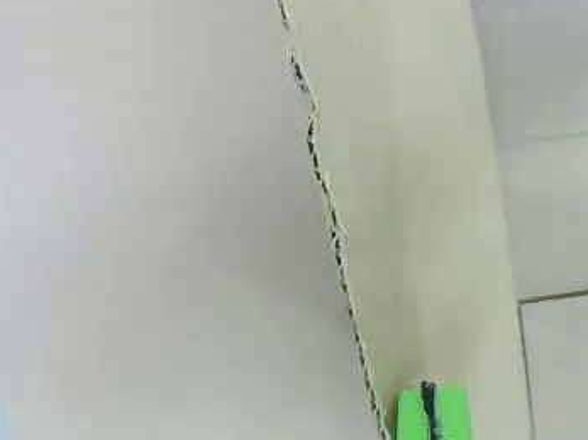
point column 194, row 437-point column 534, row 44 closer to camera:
point column 534, row 44
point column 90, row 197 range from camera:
41.5 cm
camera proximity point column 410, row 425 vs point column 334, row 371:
point column 410, row 425
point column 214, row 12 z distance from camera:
35.4 cm
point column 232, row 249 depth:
39.6 cm
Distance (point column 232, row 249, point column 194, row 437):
16.6 cm
